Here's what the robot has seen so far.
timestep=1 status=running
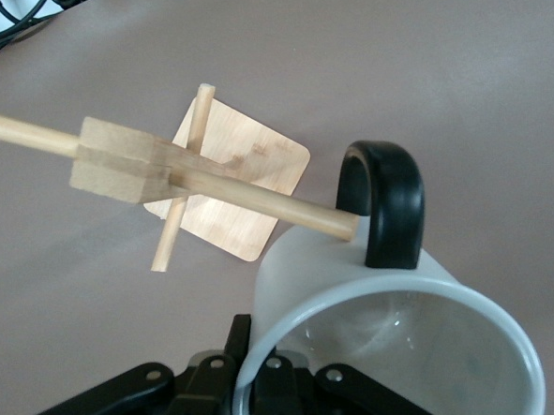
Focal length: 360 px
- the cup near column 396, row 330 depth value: 7.4 in
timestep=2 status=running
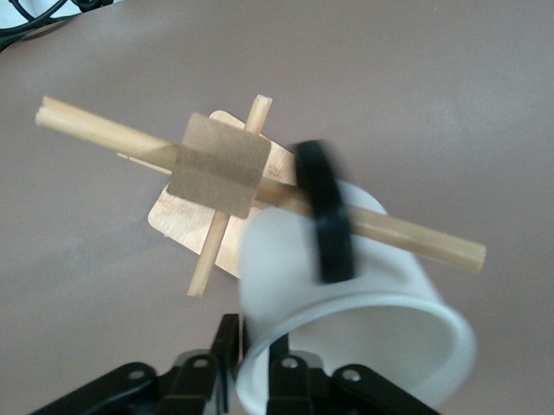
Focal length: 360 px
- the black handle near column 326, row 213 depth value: 4.6 in
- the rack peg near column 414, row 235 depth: 4.7 in
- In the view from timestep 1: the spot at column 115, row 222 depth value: 18.4 in
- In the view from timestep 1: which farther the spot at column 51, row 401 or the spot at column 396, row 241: The spot at column 51, row 401
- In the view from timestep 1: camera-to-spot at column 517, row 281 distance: 18.9 in
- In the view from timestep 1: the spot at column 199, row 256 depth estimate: 18.5 in
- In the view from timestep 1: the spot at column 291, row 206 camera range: 5.5 in
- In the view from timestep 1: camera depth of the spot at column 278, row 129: 18.2 in
